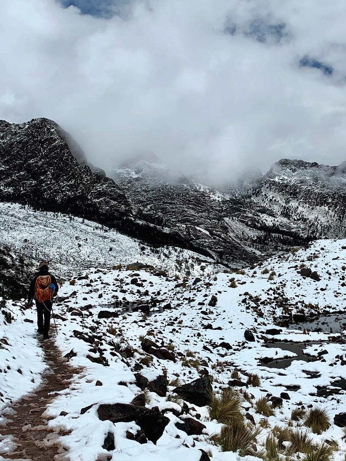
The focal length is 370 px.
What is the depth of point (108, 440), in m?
5.117
